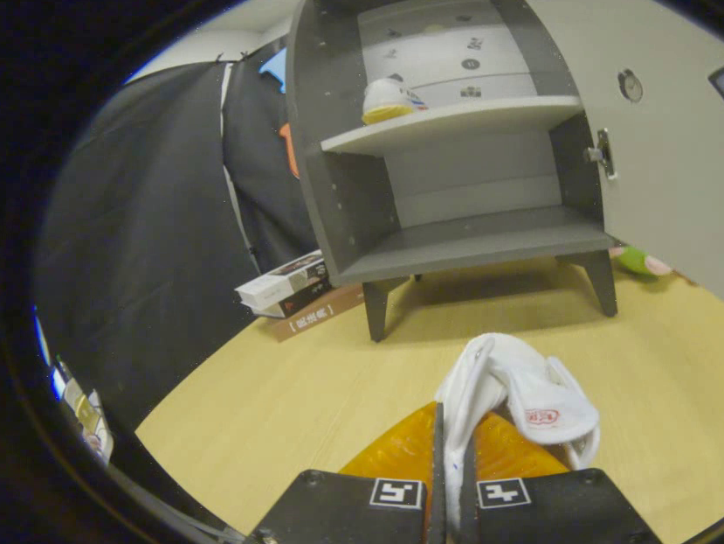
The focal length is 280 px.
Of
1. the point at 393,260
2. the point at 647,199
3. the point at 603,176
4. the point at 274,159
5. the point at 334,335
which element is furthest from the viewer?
the point at 274,159

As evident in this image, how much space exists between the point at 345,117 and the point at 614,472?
62.6cm

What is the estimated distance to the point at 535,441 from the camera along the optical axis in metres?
0.080

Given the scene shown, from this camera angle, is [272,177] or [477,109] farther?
[272,177]

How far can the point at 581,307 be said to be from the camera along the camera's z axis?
31.8cm

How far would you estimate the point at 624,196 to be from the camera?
170 mm

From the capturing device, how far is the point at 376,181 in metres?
0.515

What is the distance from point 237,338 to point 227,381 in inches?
7.91

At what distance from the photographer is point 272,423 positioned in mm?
297

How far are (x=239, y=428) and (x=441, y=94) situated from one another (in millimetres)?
759

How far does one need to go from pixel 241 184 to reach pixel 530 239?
97.2 cm

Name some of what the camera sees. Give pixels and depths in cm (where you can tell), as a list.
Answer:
- desk (299, 402): 32.8 cm
- shoe cabinet (369, 201): 48.4 cm
- metal hinge (601, 152): 18.6 cm
- black cloth wall (142, 236)
- white slipper (522, 394)

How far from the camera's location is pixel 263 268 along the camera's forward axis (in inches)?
40.21

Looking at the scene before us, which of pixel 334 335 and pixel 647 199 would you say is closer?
pixel 647 199

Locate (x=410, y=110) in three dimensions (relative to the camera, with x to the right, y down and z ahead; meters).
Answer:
(0.044, -0.243, 0.308)

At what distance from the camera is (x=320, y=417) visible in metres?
0.289

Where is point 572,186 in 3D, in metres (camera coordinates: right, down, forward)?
(0.335, -0.177, 0.353)

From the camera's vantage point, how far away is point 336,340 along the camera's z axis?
476mm
